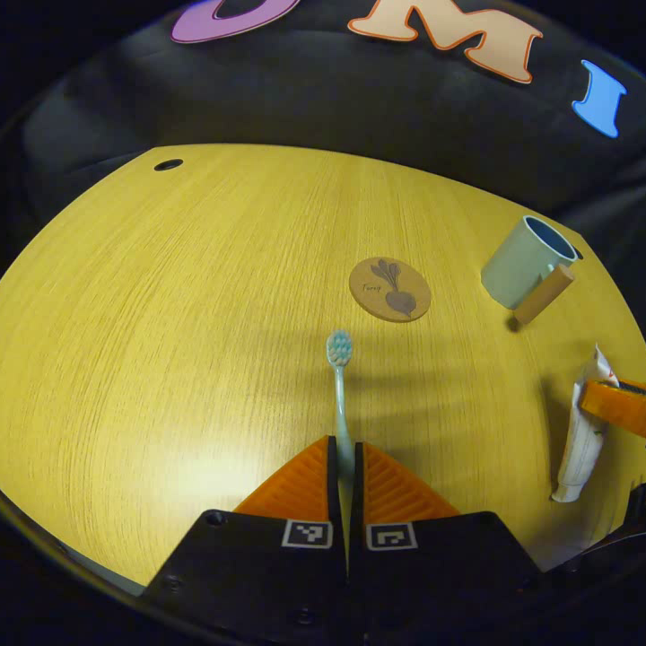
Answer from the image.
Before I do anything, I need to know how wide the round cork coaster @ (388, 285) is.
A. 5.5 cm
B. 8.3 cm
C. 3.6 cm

B.

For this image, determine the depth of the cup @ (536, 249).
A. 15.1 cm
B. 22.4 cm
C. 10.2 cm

B.

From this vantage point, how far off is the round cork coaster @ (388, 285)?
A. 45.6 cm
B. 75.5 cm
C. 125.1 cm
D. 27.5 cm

D.

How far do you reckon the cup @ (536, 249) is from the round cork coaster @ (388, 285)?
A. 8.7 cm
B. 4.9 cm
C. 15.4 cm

C.

